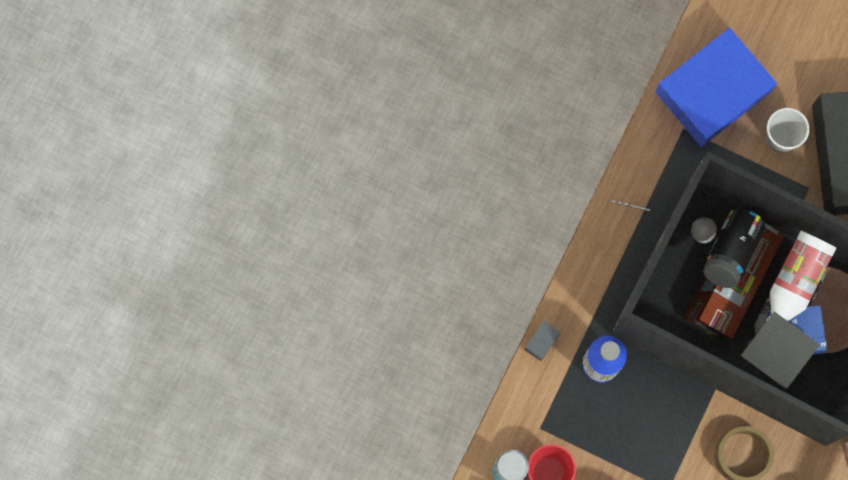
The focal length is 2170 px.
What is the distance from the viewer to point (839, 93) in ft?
11.879

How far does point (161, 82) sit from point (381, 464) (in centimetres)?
92.5

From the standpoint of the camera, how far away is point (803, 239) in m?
3.461

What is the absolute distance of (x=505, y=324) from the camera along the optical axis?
14.634 feet

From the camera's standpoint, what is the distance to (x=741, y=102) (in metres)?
3.636

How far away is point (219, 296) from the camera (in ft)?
14.657

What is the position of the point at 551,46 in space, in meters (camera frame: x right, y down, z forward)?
(0.269, -0.408, 4.566)

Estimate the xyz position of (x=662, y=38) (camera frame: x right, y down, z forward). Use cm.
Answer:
(50.3, -42.5, 457.0)

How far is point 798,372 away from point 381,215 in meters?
1.278

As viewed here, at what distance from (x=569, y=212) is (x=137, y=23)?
99.3cm

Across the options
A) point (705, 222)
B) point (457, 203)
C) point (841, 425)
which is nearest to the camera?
point (841, 425)

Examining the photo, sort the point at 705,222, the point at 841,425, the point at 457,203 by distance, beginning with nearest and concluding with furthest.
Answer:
the point at 841,425, the point at 705,222, the point at 457,203

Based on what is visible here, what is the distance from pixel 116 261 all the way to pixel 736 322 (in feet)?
4.822

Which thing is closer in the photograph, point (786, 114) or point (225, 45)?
point (786, 114)

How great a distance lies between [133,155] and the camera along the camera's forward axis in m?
4.519

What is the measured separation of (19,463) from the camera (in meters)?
4.404

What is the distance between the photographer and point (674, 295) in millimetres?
3638

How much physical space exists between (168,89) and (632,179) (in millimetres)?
1261

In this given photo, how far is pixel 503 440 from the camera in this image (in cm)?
359.7

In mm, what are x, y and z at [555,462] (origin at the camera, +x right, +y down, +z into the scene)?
(218, 368, 3587)

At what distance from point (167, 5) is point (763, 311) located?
5.310 ft

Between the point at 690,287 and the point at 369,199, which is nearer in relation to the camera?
the point at 690,287
